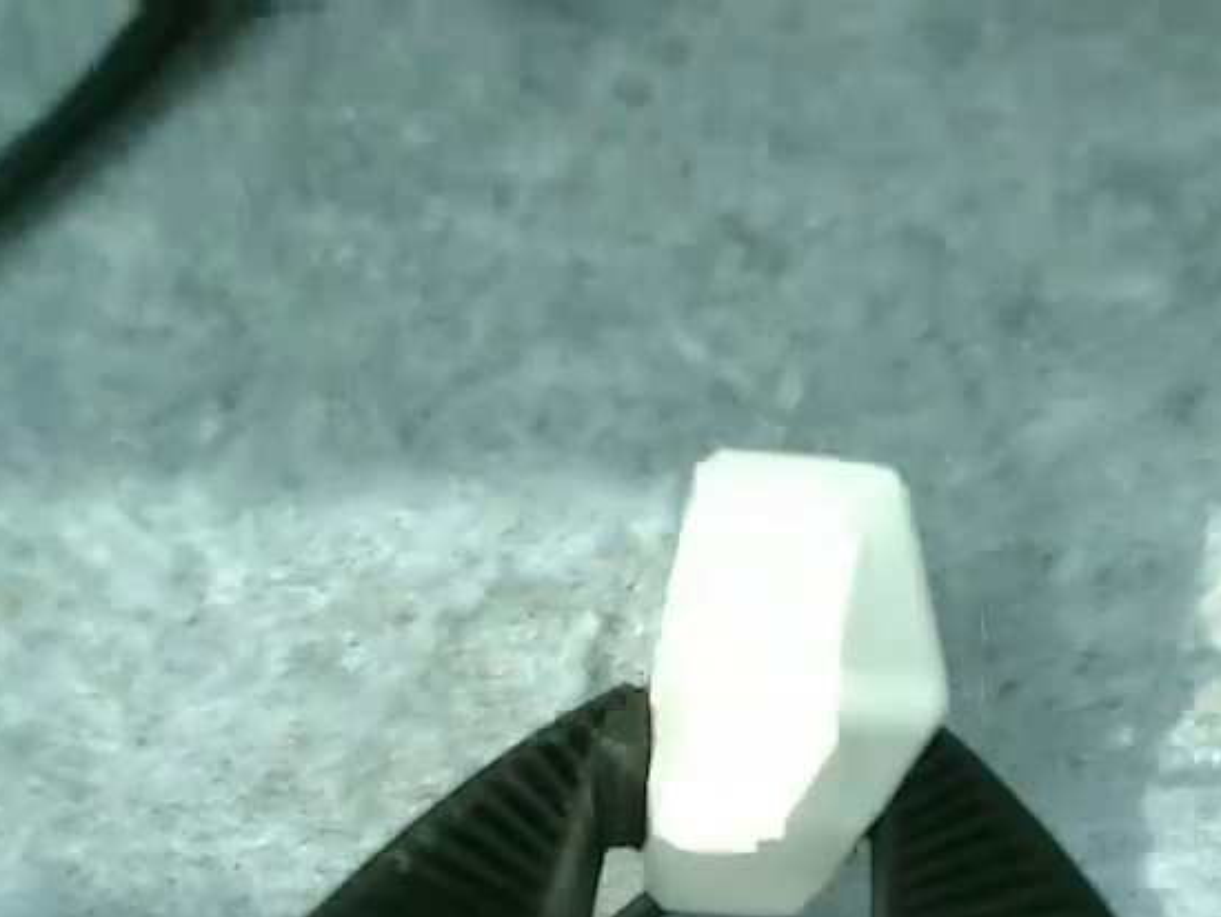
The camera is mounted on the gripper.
What would you say the width of the white outlet socket is? I need it in m.
Answer:
0.034 m
